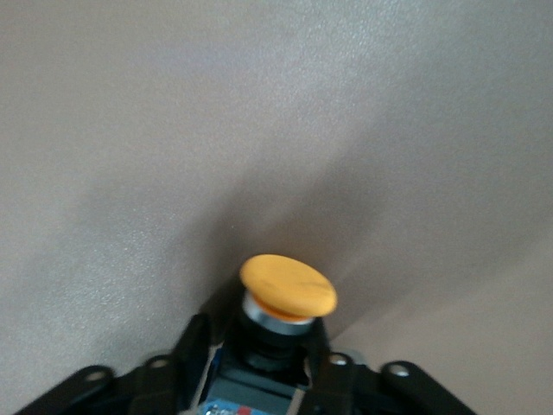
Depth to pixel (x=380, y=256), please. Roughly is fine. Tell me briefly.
15 cm or so.
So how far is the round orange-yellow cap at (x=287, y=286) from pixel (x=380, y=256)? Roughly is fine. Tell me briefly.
About 5 cm.
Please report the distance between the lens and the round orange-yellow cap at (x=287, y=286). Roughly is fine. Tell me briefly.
I'd say 12 cm.
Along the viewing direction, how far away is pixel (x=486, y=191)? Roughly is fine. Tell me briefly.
I'd say 15 cm.
